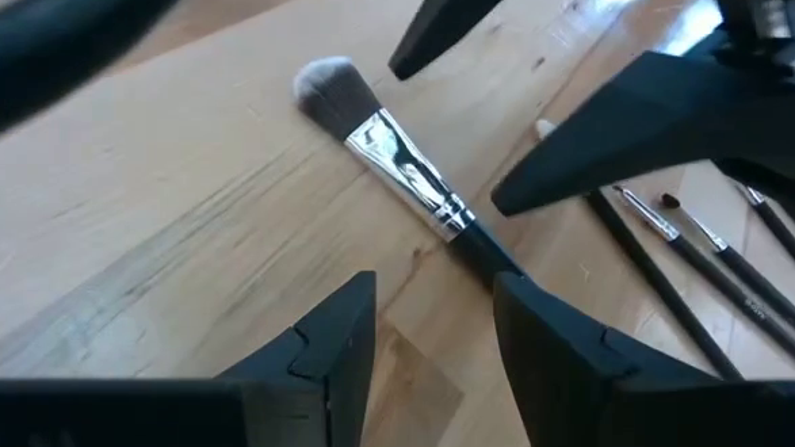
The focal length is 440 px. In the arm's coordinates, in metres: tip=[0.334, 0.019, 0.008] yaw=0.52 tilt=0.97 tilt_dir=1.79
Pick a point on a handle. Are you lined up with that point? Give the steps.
Handle: pixel (484, 251)
Spot straight below the gripper: (407, 317)
Gap right in the image ~ 0.024 m
Gap up in the image ~ 0.023 m
Image right, in the arm's axes = (cos(yaw), sin(yaw)) = (cos(0.52), sin(0.52)) = (0.868, 0.497)
Image up, in the arm's axes = (-sin(yaw), cos(yaw)) = (-0.497, 0.868)
Move = gap right * image right + gap up * image up = 0.024 * (0.868, 0.497) + 0.023 * (-0.497, 0.868) = (0.009, 0.032) m
Target = tip + move = (0.334, 0.019) + (0.009, 0.032) = (0.343, 0.051) m
Length of the move = sqrt(0.009**2 + 0.032**2) = 0.033 m
Lined up (within 0.02 m)? 0.033 >= 0.02, so no
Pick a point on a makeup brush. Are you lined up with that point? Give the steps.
Makeup brush: pixel (409, 172)
Spot straight below the gripper: (407, 317)
Gap right in the image ~ -0.003 m
Gap up in the image ~ 0.045 m
Image right, in the arm's axes = (cos(yaw), sin(yaw)) = (cos(0.52), sin(0.52)) = (0.868, 0.497)
Image up, in the arm's axes = (-sin(yaw), cos(yaw)) = (-0.497, 0.868)
Move = gap right * image right + gap up * image up = -0.003 * (0.868, 0.497) + 0.045 * (-0.497, 0.868) = (-0.025, 0.038) m
Target = tip + move = (0.334, 0.019) + (-0.025, 0.038) = (0.309, 0.057) m
Length of the move = sqrt((-0.025)**2 + 0.038**2) = 0.045 m
Lined up (within 0.02 m)? 0.045 >= 0.02, so no
